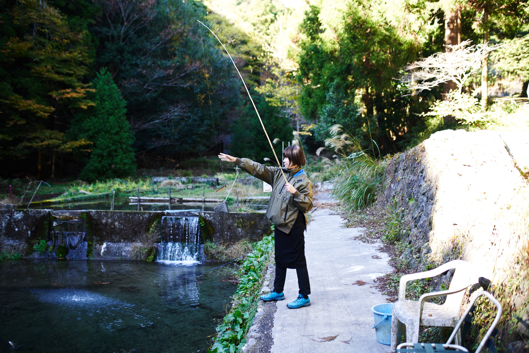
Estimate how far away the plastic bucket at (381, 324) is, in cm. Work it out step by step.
Opposite edges: (385, 303), (382, 343)
Physical size ≈ 31.9 cm
Size in pixels = sqrt((385 - 382)^2 + (343 - 303)^2) = 40 px
Focal length ≈ 360 px
Depth = focal length * physical size / size in pixels = 360 * 31.9 / 40 = 287.1 cm
